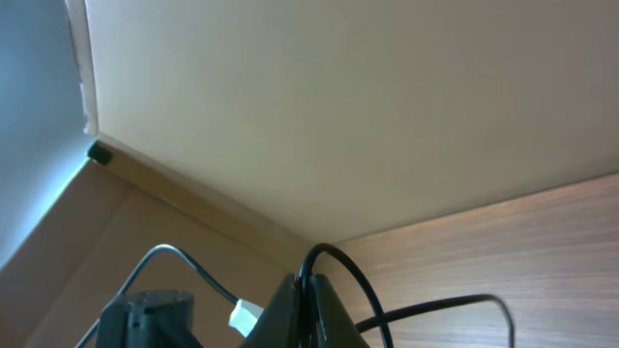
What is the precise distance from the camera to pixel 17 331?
72.7 centimetres

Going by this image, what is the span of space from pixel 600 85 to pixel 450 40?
6.50 inches

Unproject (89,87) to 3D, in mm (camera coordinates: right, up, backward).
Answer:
(-513, 204, -735)

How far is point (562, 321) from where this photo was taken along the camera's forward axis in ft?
1.242

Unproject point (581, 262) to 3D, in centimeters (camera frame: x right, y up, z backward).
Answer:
(34.7, -11.2, -39.1)

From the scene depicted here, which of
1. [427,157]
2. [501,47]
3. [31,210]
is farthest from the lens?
[31,210]

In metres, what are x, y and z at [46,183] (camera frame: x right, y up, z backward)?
(-0.723, -0.027, -0.864)

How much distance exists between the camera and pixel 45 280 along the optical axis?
2.536 feet

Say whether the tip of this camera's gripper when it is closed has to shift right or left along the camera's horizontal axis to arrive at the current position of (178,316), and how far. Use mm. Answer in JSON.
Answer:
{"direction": "left", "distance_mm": 104}

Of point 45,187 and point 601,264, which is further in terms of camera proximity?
point 45,187

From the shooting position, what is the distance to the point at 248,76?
52.2 centimetres

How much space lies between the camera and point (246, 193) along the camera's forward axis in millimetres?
926

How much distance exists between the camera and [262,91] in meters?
0.538

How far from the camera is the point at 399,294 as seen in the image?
0.638 meters

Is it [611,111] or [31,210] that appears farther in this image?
[31,210]

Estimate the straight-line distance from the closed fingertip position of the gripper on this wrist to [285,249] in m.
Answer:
0.943

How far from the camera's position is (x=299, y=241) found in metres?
1.042

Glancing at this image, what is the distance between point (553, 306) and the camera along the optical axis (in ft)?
1.293

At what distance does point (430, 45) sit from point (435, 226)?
0.401 m

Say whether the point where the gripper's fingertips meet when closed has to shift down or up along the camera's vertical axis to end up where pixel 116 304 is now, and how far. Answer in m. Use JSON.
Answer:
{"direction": "down", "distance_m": 0.069}

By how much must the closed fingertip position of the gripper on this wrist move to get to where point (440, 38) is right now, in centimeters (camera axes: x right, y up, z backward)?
(15.3, 18.9, -26.0)

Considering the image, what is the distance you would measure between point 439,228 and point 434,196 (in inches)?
2.84

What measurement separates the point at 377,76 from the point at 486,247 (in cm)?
33.9

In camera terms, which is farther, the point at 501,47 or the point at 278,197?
the point at 278,197

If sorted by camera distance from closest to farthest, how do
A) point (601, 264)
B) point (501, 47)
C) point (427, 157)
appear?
1. point (501, 47)
2. point (601, 264)
3. point (427, 157)

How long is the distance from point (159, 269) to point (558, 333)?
86.8cm

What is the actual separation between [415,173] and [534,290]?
0.806 ft
